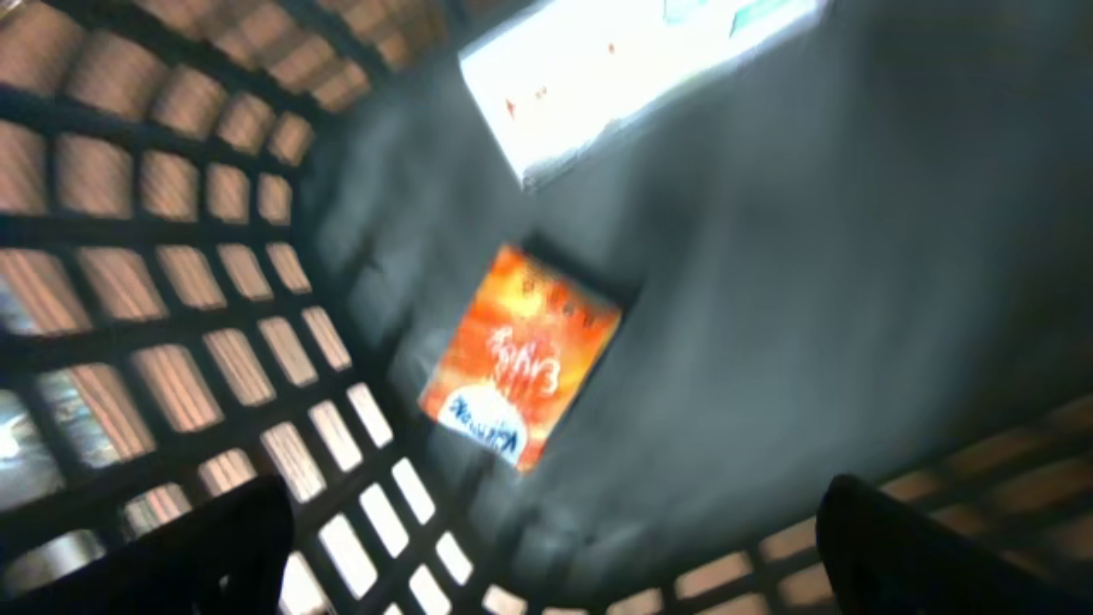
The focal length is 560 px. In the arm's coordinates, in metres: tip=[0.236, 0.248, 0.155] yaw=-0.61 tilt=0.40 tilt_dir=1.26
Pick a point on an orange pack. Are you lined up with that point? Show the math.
Orange pack: at (537, 327)
Spot straight below the gripper: (583, 378)
Offset right in the image ≈ -0.017 m
Offset up in the image ≈ 0.017 m
Image right, in the arm's axes = (cos(yaw), sin(yaw)) = (cos(-0.61), sin(-0.61)) = (0.820, -0.573)
Image up, in the arm's axes = (-sin(yaw), cos(yaw)) = (0.573, 0.820)
Move = offset right × image right + offset up × image up = -0.017 × (0.820, -0.573) + 0.017 × (0.573, 0.820) = (-0.004, 0.024) m
New position = tip + move = (0.236, 0.248) + (-0.004, 0.024) = (0.232, 0.272) m
Distance to move = √((-0.004)² + 0.024²) = 0.024 m
Lined up (within 0.02 m)? 0.024 ≥ 0.02, so no
